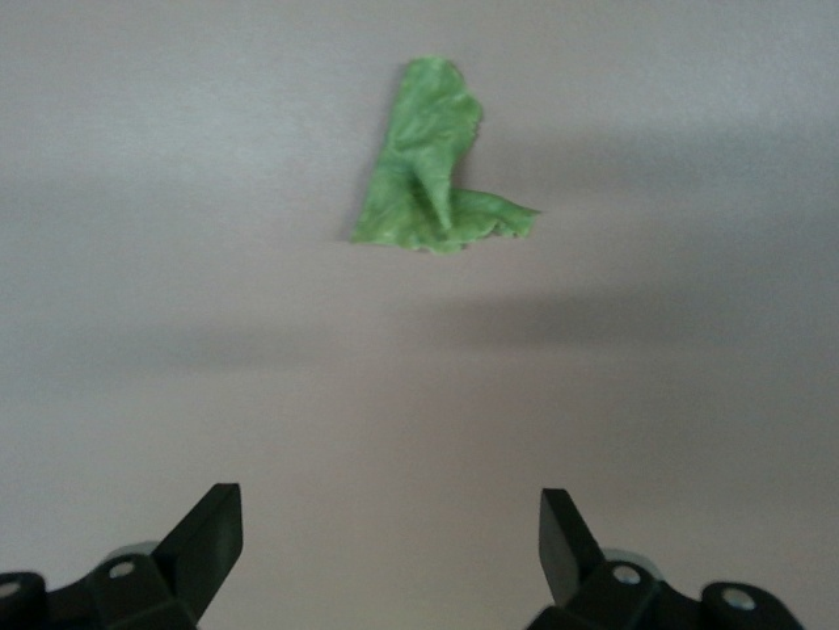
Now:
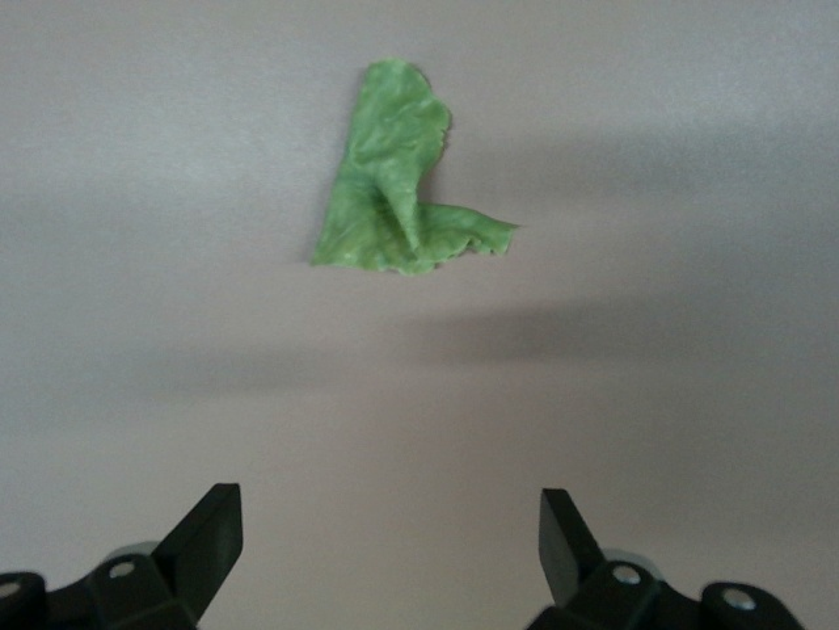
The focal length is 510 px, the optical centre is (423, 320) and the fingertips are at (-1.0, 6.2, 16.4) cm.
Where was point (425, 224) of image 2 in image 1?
[455, 207]
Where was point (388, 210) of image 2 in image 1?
[423, 194]
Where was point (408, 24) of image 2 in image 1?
[446, 24]
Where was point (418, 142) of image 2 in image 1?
[453, 132]
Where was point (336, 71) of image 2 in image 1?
[378, 66]
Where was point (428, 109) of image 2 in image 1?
[461, 102]
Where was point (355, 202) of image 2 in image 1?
[394, 186]
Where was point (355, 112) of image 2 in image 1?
[396, 103]
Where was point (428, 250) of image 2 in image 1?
[458, 231]
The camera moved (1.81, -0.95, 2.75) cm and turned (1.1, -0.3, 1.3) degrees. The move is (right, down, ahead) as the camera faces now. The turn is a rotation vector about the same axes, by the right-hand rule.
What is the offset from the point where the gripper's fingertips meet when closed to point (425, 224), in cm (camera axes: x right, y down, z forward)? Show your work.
Match in image 1: (455, 207)
Lens distortion: small
Corrected for the turn = (455, 207) rotated by (-1.1, 0.3, -1.3) degrees = (455, 216)
Parallax in x = 455 - 425 = 30 px
Pixels from centre = 455 - 423 = 32 px
Depth = (focal length × move right - pixels from centre × move ahead) / parallax = (510 × 1.81 - 32 × 2.75) / 30 = (923.1 - 88) / 30 = 835.1 / 30 = 27.8 cm
Right of the camera = (x - centre x) × depth / focal length = (425 - 423) × 27.8 / 510 = 0.1 cm
Down from the camera = (y - centre y) × depth / focal length = (224 - 320) × 27.8 / 510 = -5.2 cm
From the fingertips = (right, down, depth) - fingertips = (0.1, -5.2, 27.8) - (-1.0, 6.2, 16.4) = (1.1, -11.4, 11.4) cm
Would closing now pinch that exact spot? no
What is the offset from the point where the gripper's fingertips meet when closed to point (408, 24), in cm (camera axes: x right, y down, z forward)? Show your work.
Match in image 1: (446, 24)
Lens distortion: small
Corrected for the turn = (446, 24) rotated by (-1.1, 0.3, -1.3) degrees = (442, 36)
Parallax in x = 442 - 408 = 34 px
Pixels from centre = 442 - 423 = 19 px
Depth = (focal length × move right - pixels from centre × move ahead) / parallax = (510 × 1.81 - 19 × 2.75) / 34 = (923.1 - 52.25) / 34 = 870.85 / 34 = 25.6 cm
Right of the camera = (x - centre x) × depth / focal length = (408 - 423) × 25.6 / 510 = -0.8 cm
Down from the camera = (y - centre y) × depth / focal length = (24 - 320) × 25.6 / 510 = -14.9 cm
From the fingertips = (right, down, depth) - fingertips = (-0.8, -14.9, 25.6) - (-1.0, 6.2, 16.4) = (0.2, -21.1, 9.2) cm
Would closing now pinch that exact spot? no
